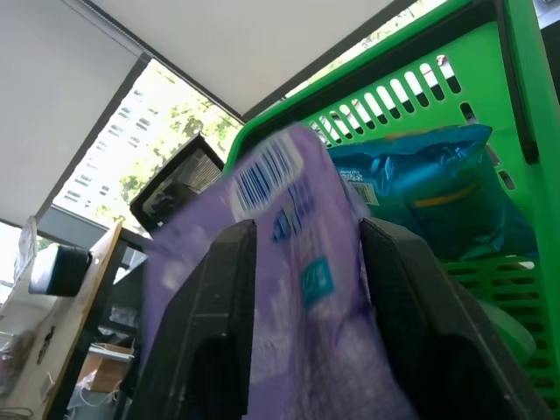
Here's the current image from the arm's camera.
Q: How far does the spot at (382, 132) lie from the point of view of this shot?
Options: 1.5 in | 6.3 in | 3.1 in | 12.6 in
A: 12.6 in
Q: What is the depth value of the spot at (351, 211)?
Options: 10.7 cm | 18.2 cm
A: 10.7 cm
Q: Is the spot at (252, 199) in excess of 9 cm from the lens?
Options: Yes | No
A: Yes
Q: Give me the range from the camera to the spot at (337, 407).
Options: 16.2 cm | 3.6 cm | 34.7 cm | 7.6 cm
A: 7.6 cm
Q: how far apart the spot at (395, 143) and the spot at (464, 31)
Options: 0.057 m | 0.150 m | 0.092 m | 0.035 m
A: 0.092 m
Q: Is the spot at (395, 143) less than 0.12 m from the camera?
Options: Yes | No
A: No
